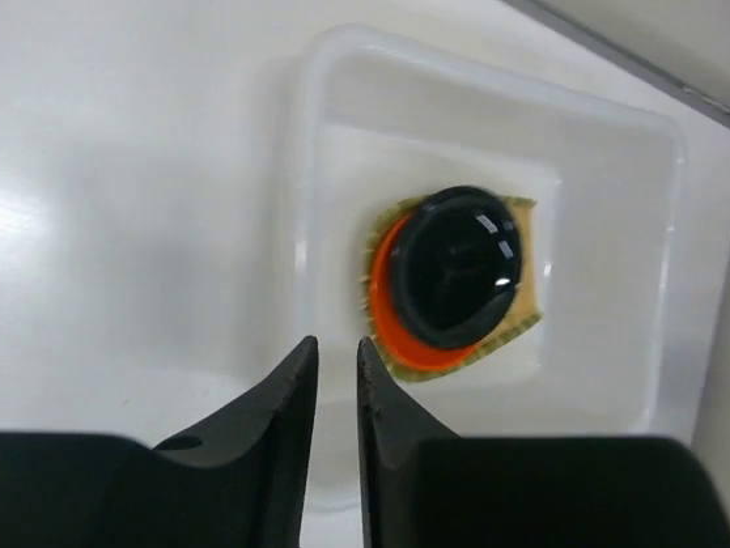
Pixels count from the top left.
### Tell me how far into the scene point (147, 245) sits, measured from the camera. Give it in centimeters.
37.6 centimeters or so.

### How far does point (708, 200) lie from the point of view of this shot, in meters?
Approximately 0.736 meters.

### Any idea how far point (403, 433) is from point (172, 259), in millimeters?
It's about 344 millimeters.

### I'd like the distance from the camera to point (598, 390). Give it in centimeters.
About 50.6 centimeters.

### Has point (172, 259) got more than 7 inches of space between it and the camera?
yep

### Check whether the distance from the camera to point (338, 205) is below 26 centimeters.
nope

